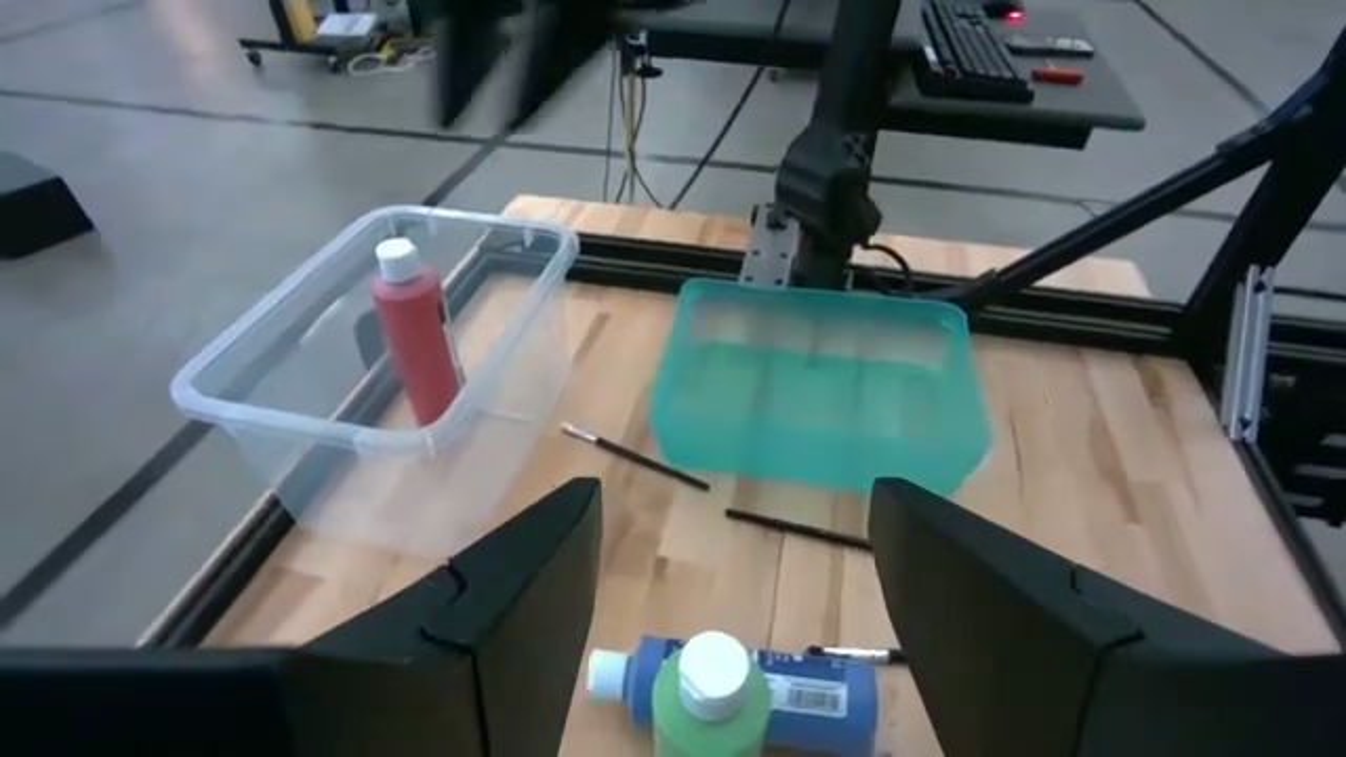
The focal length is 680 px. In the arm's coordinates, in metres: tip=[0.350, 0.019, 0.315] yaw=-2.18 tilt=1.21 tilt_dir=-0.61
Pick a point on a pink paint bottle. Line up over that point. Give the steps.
Pink paint bottle: pixel (417, 333)
Going straight down, the gripper lands: below the image
Offset right in the image ≈ -0.199 m
Offset up in the image ≈ 0.322 m
Image right, in the arm's axes = (cos(yaw), sin(yaw)) = (cos(-2.18), sin(-2.18)) = (-0.572, -0.820)
Image up, in the arm's axes = (-sin(yaw), cos(yaw)) = (0.820, -0.572)
Move = offset right * image right + offset up * image up = -0.199 * (-0.572, -0.820) + 0.322 * (0.820, -0.572) = (0.378, -0.021) m
Goal = tip + move = (0.350, 0.019) + (0.378, -0.021) = (0.728, -0.002) m
Distance to move = sqrt(0.378^2 + (-0.021)^2) = 0.379 m
Lined up before the move (within 0.02 m)? 0.379 >= 0.02, so no
